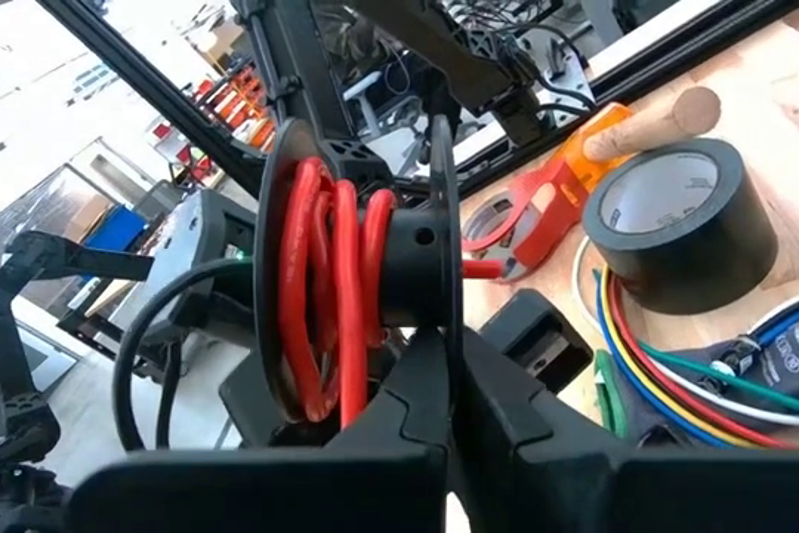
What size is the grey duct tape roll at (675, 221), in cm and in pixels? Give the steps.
Physical size: about 12.4 cm
Edges: (644, 152), (714, 307)
Size in pixels = sqrt((714 - 644)^2 + (307 - 152)^2) = 170 px
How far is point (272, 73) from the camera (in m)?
0.32
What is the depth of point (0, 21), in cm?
405.0
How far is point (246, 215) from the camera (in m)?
0.25
